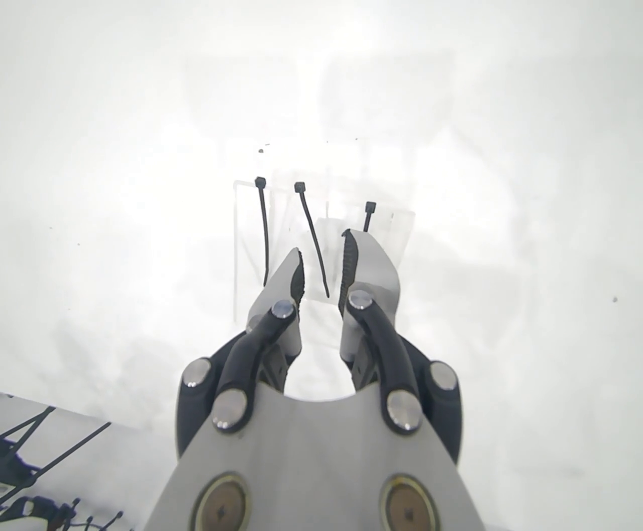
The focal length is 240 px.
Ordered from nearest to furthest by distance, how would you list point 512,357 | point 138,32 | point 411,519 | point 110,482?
point 411,519 → point 138,32 → point 512,357 → point 110,482

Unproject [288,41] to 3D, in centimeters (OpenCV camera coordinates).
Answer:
(-1.9, -11.3, 11.9)

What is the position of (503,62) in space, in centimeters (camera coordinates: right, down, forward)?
(8.7, -9.3, 10.9)

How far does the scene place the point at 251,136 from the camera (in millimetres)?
141

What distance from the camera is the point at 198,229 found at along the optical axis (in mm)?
175

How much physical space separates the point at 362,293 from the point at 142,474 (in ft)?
10.193

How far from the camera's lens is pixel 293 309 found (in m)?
0.085

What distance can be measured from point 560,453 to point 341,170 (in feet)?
1.004

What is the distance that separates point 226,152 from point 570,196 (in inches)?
8.16

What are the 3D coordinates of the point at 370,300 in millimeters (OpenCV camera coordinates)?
(19, 18, 87)

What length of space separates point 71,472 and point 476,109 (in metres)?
4.013

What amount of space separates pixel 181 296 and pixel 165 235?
0.059m

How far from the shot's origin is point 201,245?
180mm

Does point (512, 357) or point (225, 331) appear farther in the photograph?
point (225, 331)

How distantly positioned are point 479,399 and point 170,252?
292 mm

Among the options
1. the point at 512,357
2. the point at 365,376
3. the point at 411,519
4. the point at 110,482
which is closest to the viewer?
the point at 411,519

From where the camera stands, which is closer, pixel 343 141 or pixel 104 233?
pixel 343 141

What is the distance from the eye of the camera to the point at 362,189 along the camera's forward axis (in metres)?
0.144

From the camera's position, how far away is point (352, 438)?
0.053m

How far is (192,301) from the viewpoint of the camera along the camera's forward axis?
0.676 ft

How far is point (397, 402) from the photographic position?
0.186 feet

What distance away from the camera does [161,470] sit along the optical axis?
1853 millimetres

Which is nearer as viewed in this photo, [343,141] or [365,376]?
[365,376]
